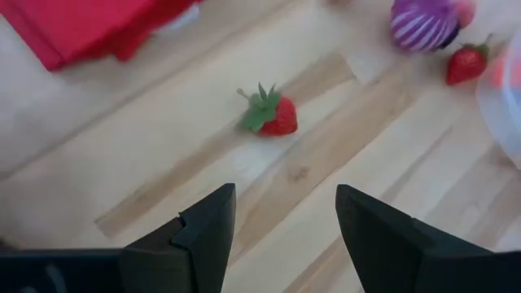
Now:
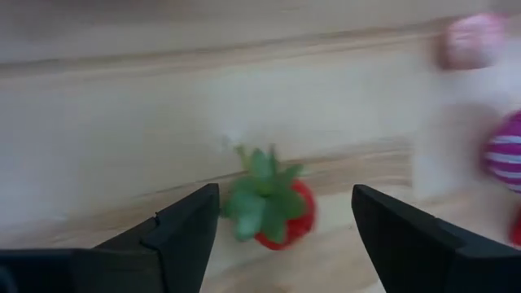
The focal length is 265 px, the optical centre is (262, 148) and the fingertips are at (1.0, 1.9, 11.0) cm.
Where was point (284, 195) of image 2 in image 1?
[273, 107]
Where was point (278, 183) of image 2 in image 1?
[269, 101]
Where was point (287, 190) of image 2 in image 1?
[275, 104]
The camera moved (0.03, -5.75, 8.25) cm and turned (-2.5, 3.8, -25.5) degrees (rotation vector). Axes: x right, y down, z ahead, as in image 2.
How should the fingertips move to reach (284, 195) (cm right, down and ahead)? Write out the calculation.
Match in image 1: (273, 107)
Lens distortion: small
With the camera's turn undone = (273, 107) rotated by (2.5, -3.8, 25.5) degrees = (275, 101)
Disparity in y = 101 - 195 = -94 px
Pixels from centre = 101 - 148 = -47 px
Depth = (focal length * move down - pixels from centre * move ahead) / disparity = (265 * (-5.75) - (-47) * 8.25) / (-94) = (-1523.75 - (-387.75)) / (-94) = -1136 / (-94) = 12.1 cm
Right of the camera = (x - centre x) * depth / focal length = (284 - 262) * 12.1 / 265 = 1.0 cm
Down from the camera = (y - centre y) * depth / focal length = (195 - 148) * 12.1 / 265 = 2.1 cm
Offset = (right, down, depth) - fingertips = (1.0, 2.1, 12.1) - (1.0, 1.9, 11.0) = (0.0, 0.2, 1.1) cm
Between the fingers? maybe
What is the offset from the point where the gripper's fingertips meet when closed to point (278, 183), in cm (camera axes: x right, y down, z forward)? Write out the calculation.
Match in image 1: (269, 101)
Lens distortion: small
With the camera's turn undone = (269, 101) rotated by (2.5, -3.8, 25.5) degrees = (274, 93)
Disparity in y = 93 - 183 = -90 px
Pixels from centre = 93 - 148 = -55 px
Depth = (focal length * move down - pixels from centre * move ahead) / disparity = (265 * (-5.75) - (-55) * 8.25) / (-90) = (-1523.75 - (-453.75)) / (-90) = -1070 / (-90) = 11.9 cm
Right of the camera = (x - centre x) * depth / focal length = (278 - 262) * 11.9 / 265 = 0.7 cm
Down from the camera = (y - centre y) * depth / focal length = (183 - 148) * 11.9 / 265 = 1.6 cm
Offset = (right, down, depth) - fingertips = (0.7, 1.6, 11.9) - (1.0, 1.9, 11.0) = (-0.3, -0.3, 0.9) cm
Between the fingers? maybe
